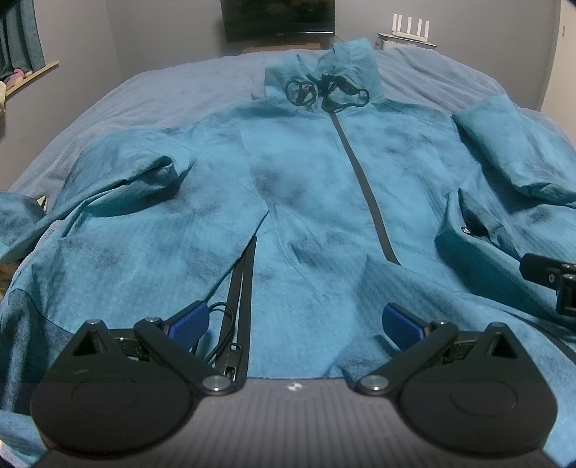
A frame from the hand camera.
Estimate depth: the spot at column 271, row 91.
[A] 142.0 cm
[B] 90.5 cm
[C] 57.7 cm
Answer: [C] 57.7 cm
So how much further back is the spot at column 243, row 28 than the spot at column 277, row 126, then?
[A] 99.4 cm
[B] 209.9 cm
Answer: [A] 99.4 cm
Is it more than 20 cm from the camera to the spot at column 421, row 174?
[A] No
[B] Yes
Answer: [B] Yes
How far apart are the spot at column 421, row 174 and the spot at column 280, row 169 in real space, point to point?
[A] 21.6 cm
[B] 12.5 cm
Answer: [A] 21.6 cm
